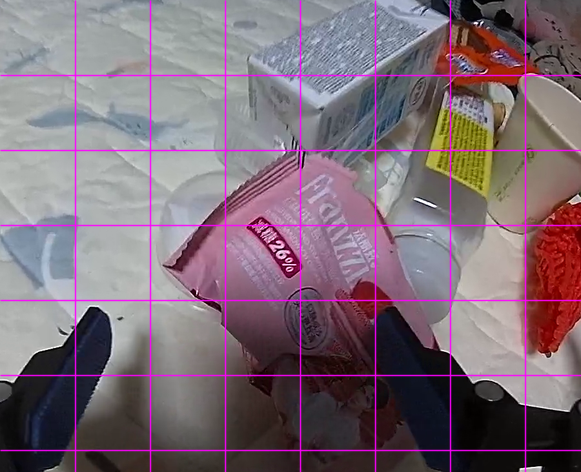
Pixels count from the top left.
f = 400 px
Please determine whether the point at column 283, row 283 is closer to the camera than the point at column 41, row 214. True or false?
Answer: true
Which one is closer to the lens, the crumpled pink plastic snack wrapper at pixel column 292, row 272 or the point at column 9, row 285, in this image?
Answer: the crumpled pink plastic snack wrapper at pixel column 292, row 272
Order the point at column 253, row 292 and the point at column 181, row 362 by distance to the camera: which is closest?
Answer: the point at column 253, row 292
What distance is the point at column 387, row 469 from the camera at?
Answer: 13.0 centimetres
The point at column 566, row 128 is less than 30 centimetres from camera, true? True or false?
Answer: true
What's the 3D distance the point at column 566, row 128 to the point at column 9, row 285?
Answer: 32.7 centimetres
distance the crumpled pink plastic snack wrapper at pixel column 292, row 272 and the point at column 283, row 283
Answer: 0.4 centimetres
